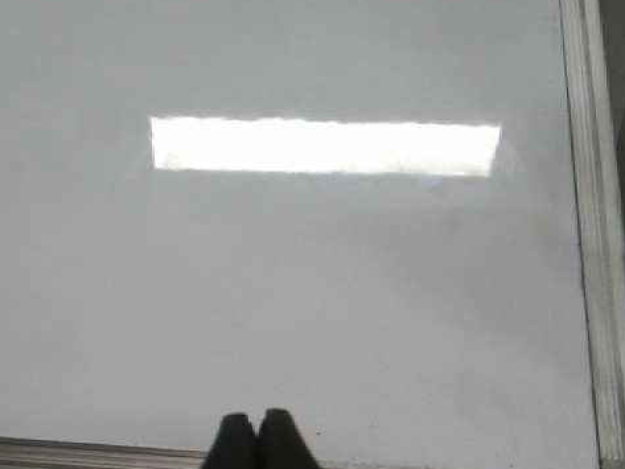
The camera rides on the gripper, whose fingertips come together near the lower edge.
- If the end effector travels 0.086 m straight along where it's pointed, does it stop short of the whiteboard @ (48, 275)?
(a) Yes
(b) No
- a
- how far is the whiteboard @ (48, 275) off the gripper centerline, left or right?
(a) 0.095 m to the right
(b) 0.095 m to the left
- b
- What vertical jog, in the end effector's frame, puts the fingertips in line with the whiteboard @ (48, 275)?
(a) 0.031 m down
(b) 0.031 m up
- a
